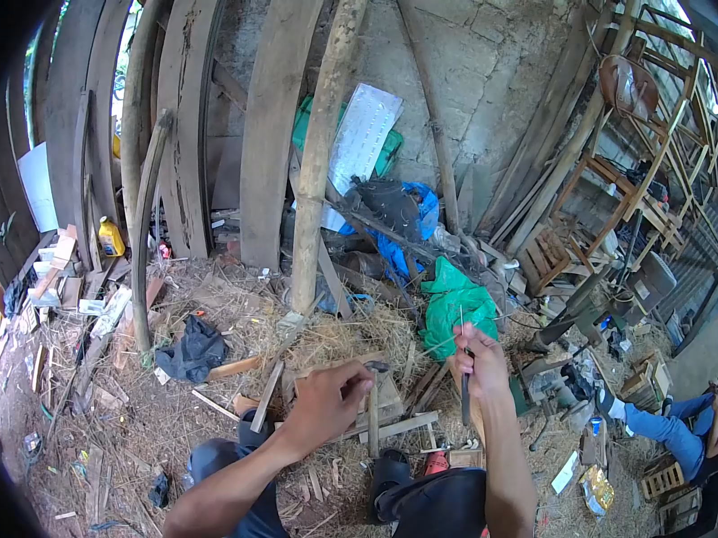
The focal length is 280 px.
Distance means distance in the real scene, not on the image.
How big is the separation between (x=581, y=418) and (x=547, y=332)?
0.523 m

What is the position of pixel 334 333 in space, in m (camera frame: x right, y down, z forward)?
(-0.073, 0.191, 0.804)

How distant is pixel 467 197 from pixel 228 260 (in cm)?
124.9

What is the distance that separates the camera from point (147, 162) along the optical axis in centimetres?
65.4

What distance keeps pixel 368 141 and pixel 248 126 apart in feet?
1.768

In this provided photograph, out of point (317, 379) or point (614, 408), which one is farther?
point (614, 408)

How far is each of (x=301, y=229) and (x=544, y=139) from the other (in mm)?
1382

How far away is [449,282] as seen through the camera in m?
0.967

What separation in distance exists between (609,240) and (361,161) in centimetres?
142.8

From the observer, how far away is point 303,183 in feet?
2.524

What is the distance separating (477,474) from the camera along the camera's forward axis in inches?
12.35

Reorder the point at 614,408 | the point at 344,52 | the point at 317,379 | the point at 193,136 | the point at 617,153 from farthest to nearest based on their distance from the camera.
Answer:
1. the point at 617,153
2. the point at 614,408
3. the point at 193,136
4. the point at 344,52
5. the point at 317,379

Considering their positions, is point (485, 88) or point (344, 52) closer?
point (344, 52)

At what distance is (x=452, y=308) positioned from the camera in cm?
92.7

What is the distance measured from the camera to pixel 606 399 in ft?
2.939

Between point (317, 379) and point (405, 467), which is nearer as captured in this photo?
point (317, 379)

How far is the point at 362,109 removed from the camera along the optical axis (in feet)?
3.529

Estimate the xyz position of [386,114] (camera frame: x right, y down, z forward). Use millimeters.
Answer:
(109, -688, 1092)

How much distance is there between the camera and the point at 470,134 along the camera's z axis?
1252 mm

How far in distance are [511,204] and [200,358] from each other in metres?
1.719

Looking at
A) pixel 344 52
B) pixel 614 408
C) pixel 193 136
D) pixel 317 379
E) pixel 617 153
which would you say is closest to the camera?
pixel 317 379

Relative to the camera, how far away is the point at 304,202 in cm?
78.9

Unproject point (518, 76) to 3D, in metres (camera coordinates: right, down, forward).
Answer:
(0.777, -0.999, 0.978)
